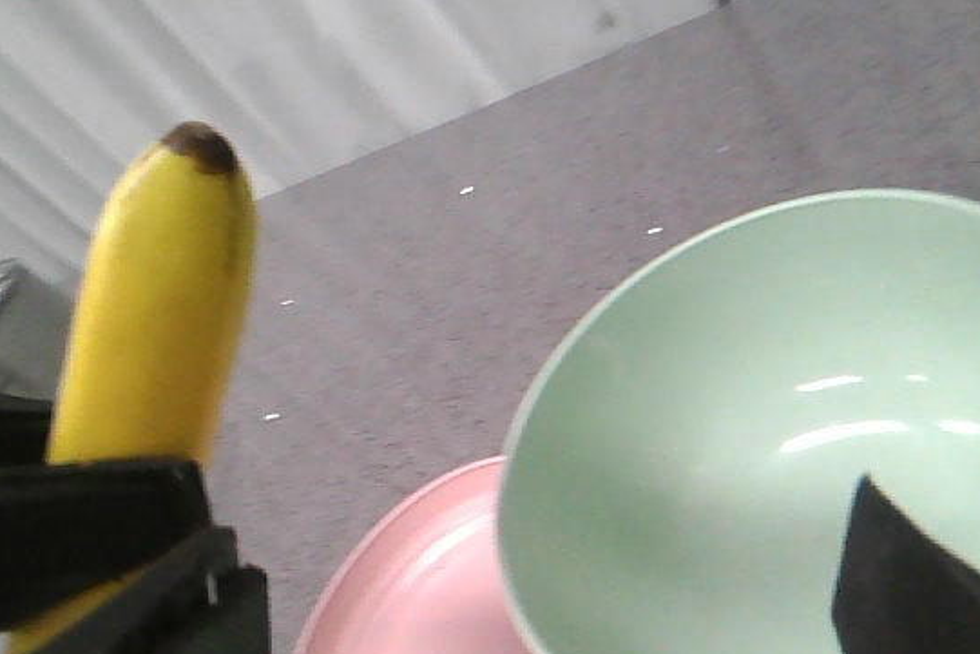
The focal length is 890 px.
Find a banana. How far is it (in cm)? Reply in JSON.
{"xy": [160, 310], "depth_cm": 18.0}
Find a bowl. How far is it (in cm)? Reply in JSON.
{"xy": [904, 337], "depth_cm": 33.6}
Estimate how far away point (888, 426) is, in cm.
34.6
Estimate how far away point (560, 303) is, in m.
0.561
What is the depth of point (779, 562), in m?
0.339
